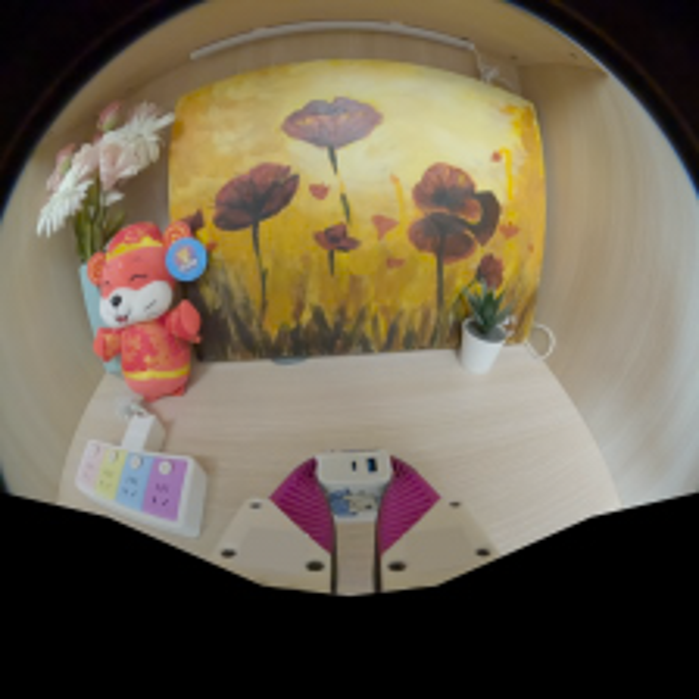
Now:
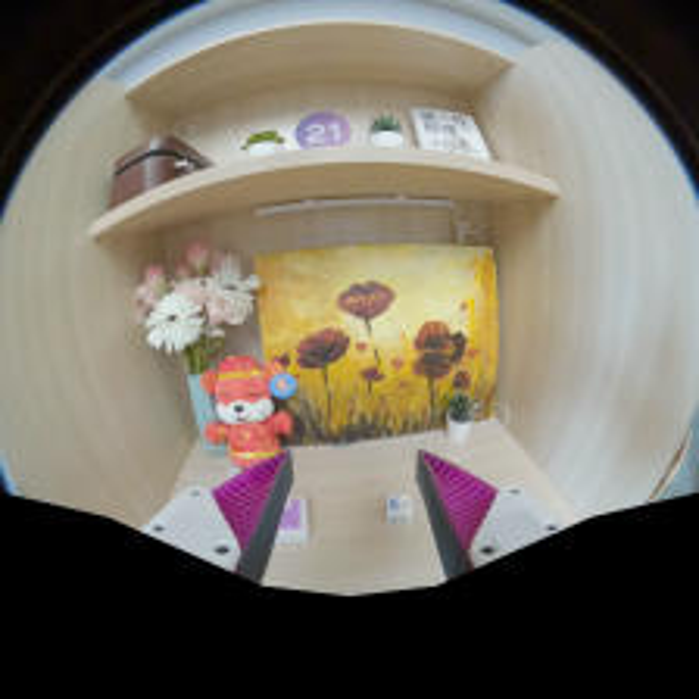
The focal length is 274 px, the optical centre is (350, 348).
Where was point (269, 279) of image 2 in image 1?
[190, 115]
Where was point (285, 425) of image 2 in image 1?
[186, 326]
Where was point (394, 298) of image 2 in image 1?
[381, 121]
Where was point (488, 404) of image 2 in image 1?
[523, 320]
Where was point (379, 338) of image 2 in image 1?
[351, 178]
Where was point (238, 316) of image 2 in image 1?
[133, 165]
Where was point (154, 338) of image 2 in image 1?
[40, 223]
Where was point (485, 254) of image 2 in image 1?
[524, 105]
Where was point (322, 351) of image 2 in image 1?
[254, 200]
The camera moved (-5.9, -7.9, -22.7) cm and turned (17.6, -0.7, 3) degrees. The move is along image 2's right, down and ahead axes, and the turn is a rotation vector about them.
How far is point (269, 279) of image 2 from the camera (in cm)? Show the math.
Same point in image 1: (190, 115)
Lens distortion: too large to triangulate
Estimated depth ≈ 49.8 cm
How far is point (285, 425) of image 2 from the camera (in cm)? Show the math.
Same point in image 1: (186, 326)
Lens distortion: too large to triangulate
Estimated depth ≈ 49.4 cm
